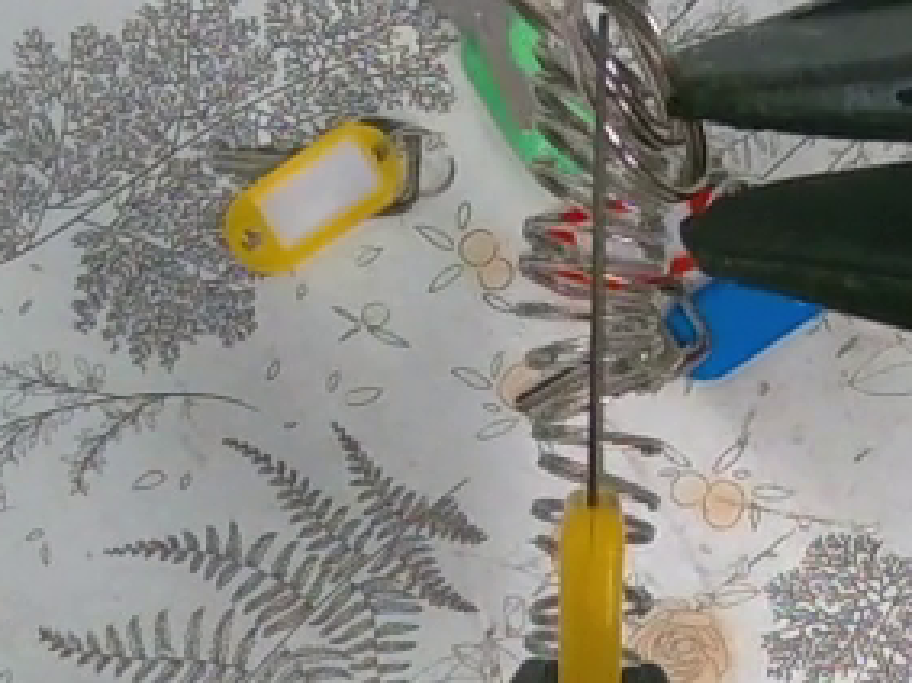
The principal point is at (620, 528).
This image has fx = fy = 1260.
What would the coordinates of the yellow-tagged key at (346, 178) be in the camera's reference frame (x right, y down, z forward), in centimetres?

(-6.7, -8.6, 31.0)

